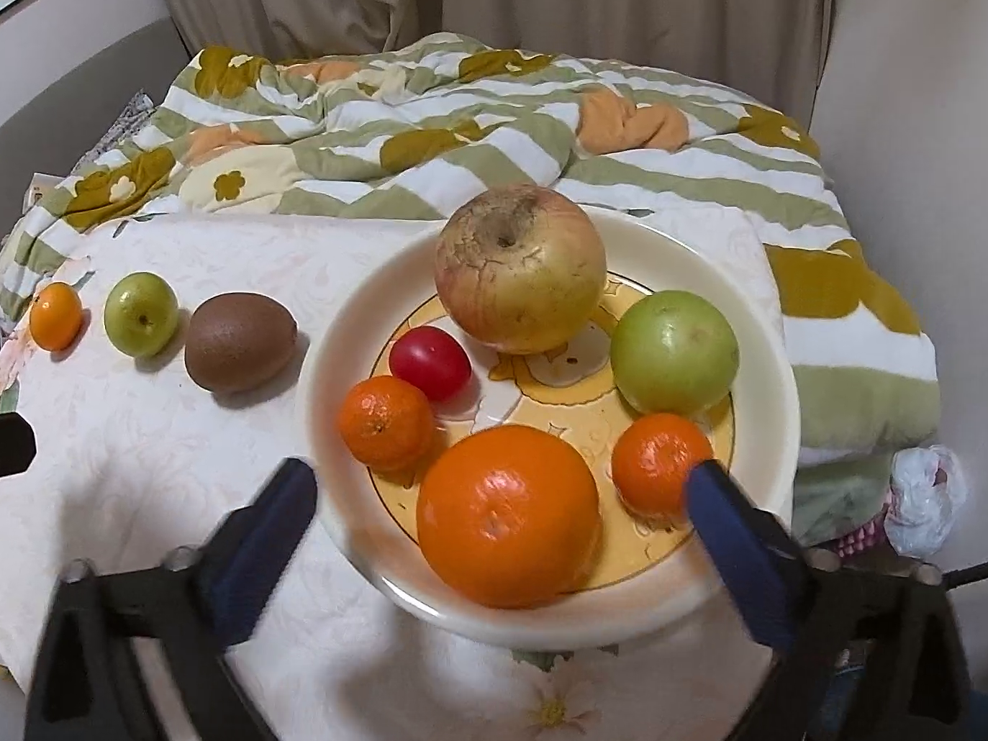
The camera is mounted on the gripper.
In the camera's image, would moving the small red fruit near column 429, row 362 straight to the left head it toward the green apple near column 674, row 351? No
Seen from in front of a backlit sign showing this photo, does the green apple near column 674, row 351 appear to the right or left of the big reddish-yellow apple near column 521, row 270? Right
